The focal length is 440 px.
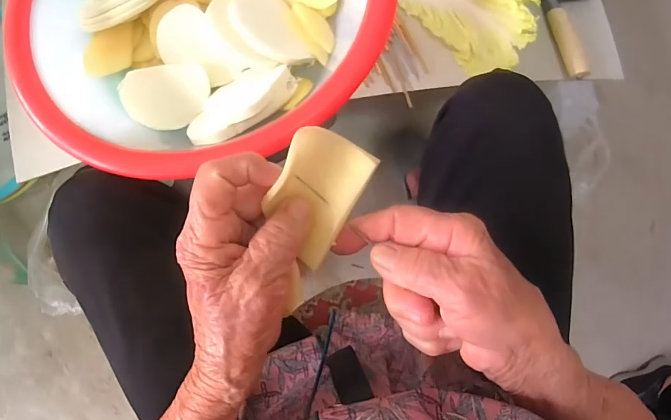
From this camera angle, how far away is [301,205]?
0.24 meters

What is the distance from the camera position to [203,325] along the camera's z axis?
219 mm

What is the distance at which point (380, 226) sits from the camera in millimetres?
245

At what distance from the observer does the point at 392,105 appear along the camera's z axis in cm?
76.6

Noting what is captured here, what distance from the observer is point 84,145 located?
325 mm

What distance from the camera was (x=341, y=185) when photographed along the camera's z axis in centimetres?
24.2

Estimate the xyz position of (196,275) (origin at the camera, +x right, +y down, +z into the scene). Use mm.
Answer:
(-70, 33, 212)

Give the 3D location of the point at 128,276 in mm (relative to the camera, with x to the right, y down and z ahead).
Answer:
(-161, 50, 314)

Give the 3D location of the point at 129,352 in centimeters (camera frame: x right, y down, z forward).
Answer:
(-16.8, 11.6, 31.8)

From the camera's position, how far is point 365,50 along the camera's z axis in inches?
13.48

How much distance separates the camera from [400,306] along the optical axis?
23.7 cm

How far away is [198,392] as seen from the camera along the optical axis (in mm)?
231
